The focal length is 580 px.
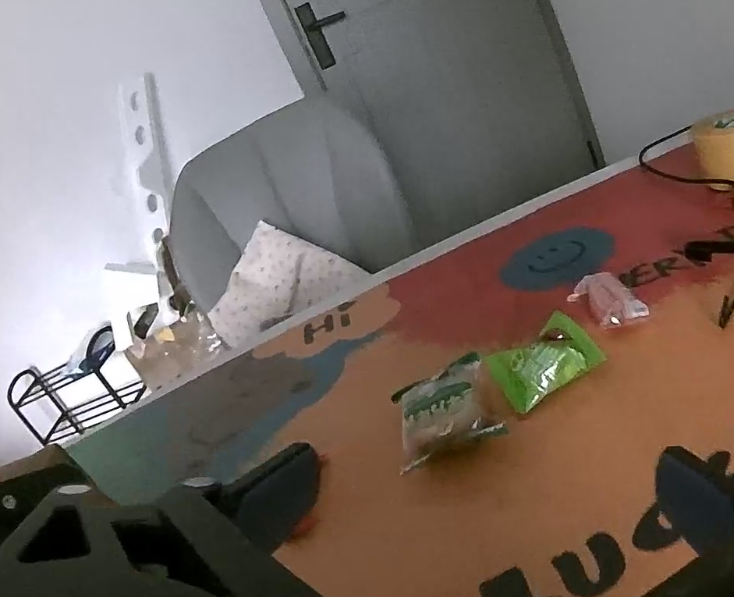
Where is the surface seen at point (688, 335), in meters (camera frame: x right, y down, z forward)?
(0.185, 0.021, 0.303)

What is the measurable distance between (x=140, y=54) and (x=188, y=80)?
206 mm

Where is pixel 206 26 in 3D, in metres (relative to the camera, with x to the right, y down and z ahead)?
(-0.566, -0.884, 1.743)

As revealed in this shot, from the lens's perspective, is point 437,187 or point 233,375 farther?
point 437,187

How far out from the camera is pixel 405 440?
32.5 cm

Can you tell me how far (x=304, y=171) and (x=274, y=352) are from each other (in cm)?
63.8

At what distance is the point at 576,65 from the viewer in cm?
177.7

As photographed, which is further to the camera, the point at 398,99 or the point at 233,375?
the point at 398,99

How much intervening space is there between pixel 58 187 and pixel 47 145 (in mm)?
161

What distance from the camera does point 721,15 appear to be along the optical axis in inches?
33.90

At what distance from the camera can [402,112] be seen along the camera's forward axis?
6.183ft

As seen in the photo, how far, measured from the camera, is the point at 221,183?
114.6 centimetres

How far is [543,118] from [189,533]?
2039 mm

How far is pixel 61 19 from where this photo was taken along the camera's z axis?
1690 millimetres

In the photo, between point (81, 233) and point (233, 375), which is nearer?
point (233, 375)

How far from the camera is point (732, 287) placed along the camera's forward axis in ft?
1.036

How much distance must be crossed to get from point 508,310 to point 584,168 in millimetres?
1770

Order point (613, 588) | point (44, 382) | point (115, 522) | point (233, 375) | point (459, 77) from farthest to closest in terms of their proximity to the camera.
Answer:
point (44, 382) > point (459, 77) > point (233, 375) > point (613, 588) > point (115, 522)

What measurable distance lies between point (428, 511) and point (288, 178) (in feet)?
3.049

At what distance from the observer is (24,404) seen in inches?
85.35

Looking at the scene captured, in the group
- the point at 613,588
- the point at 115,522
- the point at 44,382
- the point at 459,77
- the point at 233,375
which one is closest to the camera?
the point at 115,522

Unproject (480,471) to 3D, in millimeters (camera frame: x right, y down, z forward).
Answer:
(59, 93, 301)

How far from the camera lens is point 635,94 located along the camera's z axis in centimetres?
143.6
